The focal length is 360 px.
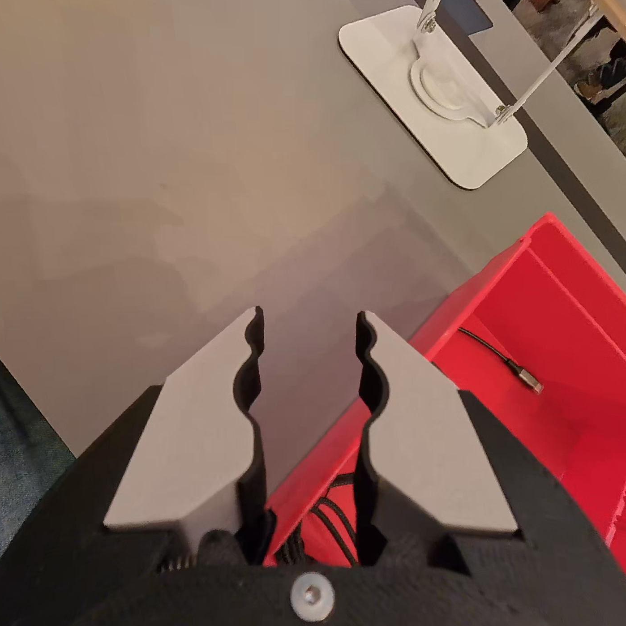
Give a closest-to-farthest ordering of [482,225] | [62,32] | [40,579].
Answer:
[40,579] → [62,32] → [482,225]

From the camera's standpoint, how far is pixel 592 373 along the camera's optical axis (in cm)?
30.0

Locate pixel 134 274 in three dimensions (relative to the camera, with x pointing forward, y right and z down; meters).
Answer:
(0.253, -0.124, -0.024)

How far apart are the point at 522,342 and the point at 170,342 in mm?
296

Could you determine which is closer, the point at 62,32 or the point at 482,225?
the point at 62,32

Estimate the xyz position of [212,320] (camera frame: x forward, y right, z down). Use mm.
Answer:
(260, -73, 8)

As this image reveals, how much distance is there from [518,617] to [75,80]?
38.7 centimetres

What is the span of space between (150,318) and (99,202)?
9.2 centimetres

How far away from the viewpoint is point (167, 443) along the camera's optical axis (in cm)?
7.4

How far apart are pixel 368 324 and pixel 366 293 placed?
0.643 feet

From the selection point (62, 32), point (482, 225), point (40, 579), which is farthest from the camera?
point (482, 225)

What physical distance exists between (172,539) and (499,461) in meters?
0.065

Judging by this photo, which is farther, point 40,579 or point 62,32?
point 62,32

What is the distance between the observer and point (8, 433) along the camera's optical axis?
0.757ft

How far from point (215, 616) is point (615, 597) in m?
0.058

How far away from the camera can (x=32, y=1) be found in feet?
0.995

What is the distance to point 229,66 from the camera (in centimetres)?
35.2

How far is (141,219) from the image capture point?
26.9cm

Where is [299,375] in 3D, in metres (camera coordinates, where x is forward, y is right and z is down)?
(0.266, -0.011, 0.049)

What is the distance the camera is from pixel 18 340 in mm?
214

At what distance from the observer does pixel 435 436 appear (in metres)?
0.077

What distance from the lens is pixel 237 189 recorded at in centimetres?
30.7
